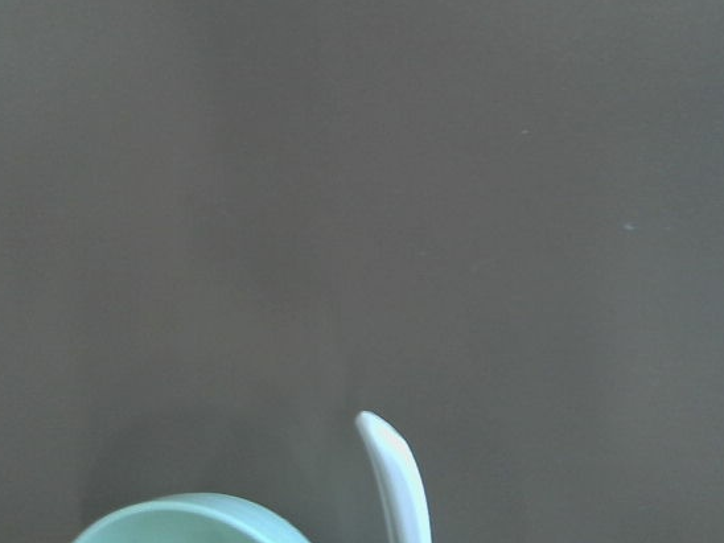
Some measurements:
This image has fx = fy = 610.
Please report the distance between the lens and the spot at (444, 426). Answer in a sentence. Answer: The distance from the camera to the spot at (444, 426) is 10.3 in.
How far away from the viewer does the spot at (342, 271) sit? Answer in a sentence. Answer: The spot at (342, 271) has a depth from the camera of 10.7 in.
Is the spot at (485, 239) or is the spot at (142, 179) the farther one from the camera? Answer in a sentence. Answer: Of the spot at (485, 239) and the spot at (142, 179), the one farther from the camera is the spot at (142, 179).
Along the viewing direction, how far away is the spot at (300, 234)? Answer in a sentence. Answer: The estimated depth of the spot at (300, 234) from the camera is 10.9 in.
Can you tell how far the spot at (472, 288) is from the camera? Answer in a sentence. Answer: The spot at (472, 288) lies at roughly 10.2 in from the camera.
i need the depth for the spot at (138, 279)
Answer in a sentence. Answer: The spot at (138, 279) is at a depth of 11.7 in.
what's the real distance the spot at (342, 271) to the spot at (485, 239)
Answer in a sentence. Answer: The segment joining the spot at (342, 271) and the spot at (485, 239) has a length of 2.5 in.
